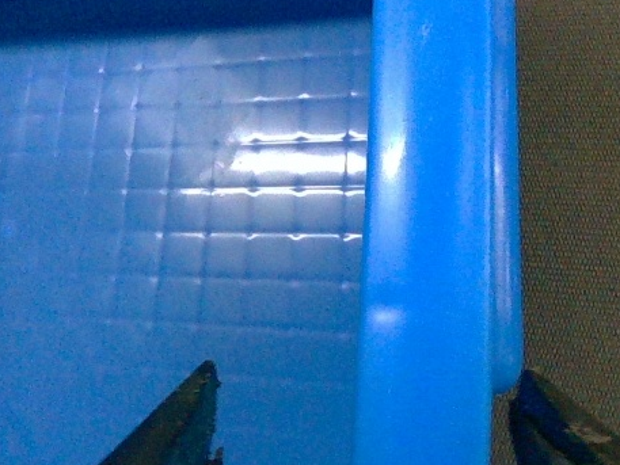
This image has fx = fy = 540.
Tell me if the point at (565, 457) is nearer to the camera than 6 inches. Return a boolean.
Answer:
True
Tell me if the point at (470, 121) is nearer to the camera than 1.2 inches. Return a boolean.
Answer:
False
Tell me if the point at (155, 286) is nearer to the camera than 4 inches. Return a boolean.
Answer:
False
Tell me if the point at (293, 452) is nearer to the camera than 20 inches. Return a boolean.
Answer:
True
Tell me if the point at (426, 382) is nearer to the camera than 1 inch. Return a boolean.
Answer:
False
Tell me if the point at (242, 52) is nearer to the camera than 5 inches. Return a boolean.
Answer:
False
